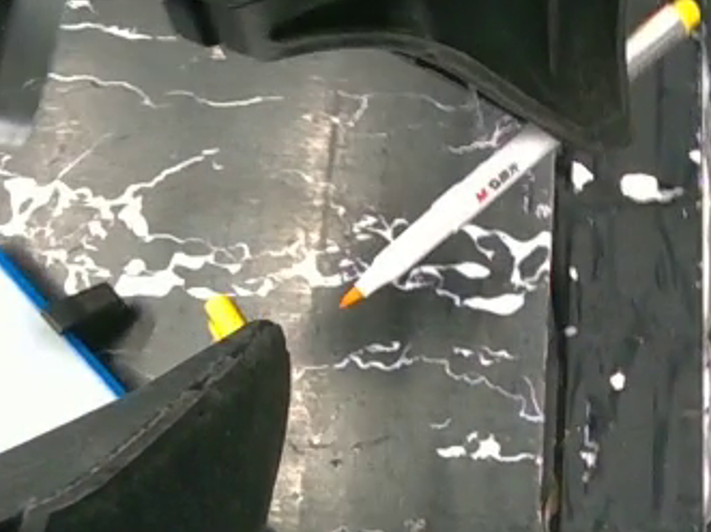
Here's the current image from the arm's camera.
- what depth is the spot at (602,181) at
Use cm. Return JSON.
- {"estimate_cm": 42.1}
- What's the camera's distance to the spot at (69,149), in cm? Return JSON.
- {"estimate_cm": 45.2}
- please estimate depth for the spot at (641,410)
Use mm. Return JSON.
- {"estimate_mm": 396}
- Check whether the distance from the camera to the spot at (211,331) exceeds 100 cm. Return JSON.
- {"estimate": false}
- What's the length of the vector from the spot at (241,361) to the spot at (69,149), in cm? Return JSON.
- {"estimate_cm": 35.2}
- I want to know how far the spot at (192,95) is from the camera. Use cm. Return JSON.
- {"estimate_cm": 45.1}
